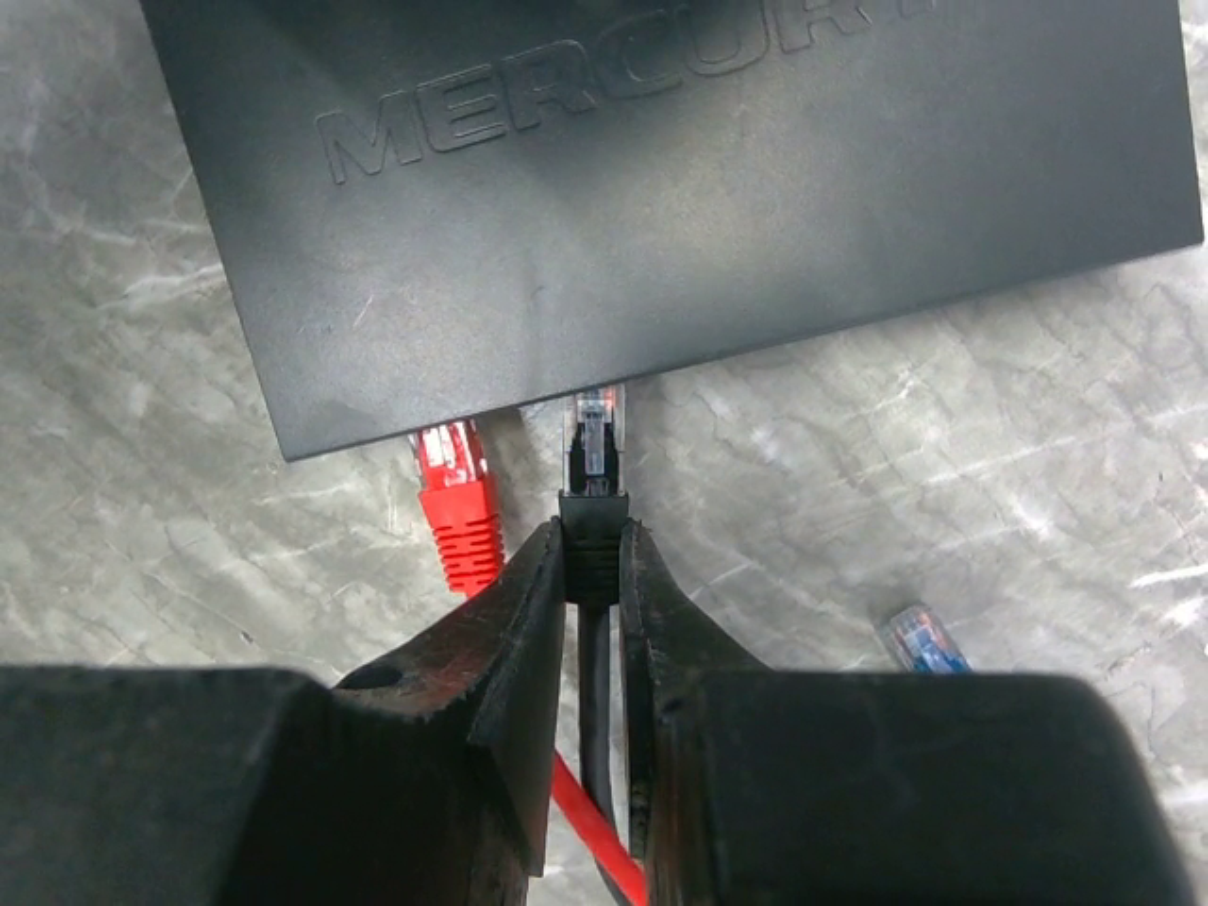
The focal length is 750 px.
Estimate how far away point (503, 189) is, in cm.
12.5
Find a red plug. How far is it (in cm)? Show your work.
Position in the image: (459, 499)
Endpoints: (428, 519), (496, 497)
Span in pixels = √((496 − 428)² + (519 − 497)²) = 71 px
Actual span ≈ 1.4 cm
Distance = focal length × actual span / span in pixels = 750 × 1.4 / 71 = 14.8 cm
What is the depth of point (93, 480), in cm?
17.3
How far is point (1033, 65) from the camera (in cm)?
11.3
